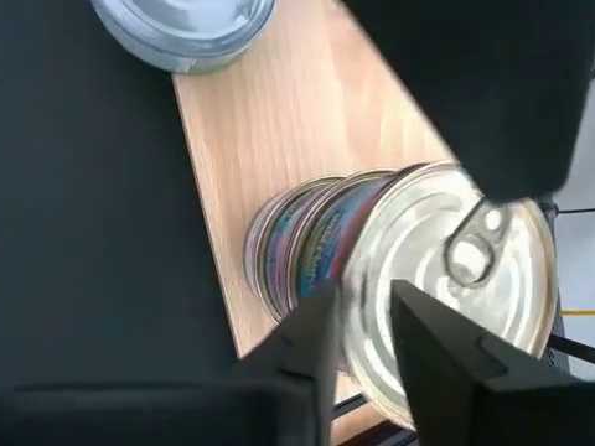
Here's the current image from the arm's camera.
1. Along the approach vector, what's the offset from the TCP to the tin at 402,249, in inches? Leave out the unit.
0.6
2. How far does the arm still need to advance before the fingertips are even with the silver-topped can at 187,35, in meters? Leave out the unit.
0.095
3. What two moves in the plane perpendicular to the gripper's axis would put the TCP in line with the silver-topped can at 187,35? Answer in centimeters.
7.0 left; 7.2 up
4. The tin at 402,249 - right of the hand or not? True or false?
True.
